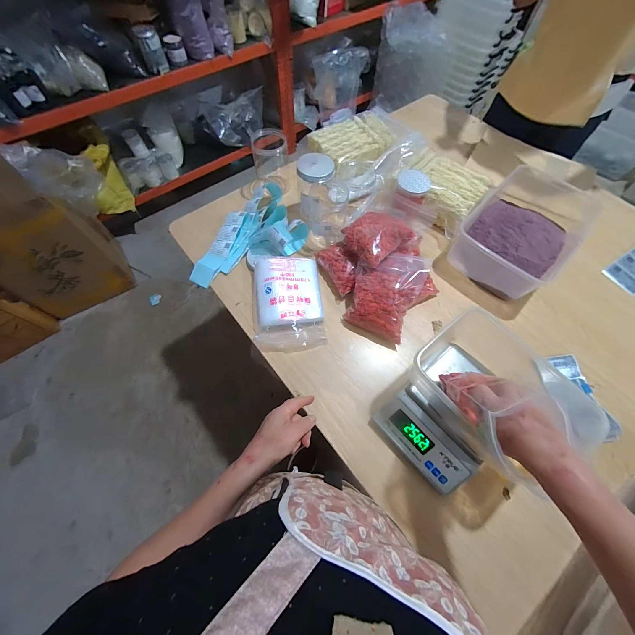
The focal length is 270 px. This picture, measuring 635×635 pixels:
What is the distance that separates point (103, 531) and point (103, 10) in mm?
2081

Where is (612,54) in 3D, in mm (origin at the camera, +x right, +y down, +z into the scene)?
(702, -627, 647)

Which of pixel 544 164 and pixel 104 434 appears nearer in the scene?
pixel 544 164

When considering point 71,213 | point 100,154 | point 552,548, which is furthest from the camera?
point 100,154

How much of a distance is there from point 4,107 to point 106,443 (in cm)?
133.2

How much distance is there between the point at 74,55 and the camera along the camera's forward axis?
39.87 inches

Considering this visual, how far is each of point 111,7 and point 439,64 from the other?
68.97 inches

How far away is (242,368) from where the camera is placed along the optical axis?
142.8cm

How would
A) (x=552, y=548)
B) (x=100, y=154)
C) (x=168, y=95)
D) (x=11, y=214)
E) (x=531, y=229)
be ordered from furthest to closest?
(x=168, y=95)
(x=100, y=154)
(x=11, y=214)
(x=531, y=229)
(x=552, y=548)

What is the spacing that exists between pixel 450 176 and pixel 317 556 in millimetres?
903

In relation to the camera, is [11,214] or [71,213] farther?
[71,213]

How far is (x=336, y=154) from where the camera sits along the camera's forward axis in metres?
0.813

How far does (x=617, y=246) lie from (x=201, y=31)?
176.4cm

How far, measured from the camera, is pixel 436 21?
5.195 ft

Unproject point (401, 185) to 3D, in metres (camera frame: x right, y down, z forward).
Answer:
(0.208, -0.325, 0.670)

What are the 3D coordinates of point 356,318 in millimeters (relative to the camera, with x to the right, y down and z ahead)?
(91, 3, 636)

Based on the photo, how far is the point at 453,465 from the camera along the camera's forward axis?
1.648ft

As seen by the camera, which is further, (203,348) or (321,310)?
(203,348)

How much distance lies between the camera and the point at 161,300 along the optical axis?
59.77 inches

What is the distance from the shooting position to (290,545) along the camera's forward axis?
21.2cm

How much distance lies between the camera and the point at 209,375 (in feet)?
4.561

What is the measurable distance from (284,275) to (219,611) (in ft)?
1.899

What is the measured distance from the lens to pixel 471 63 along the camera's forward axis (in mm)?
1696
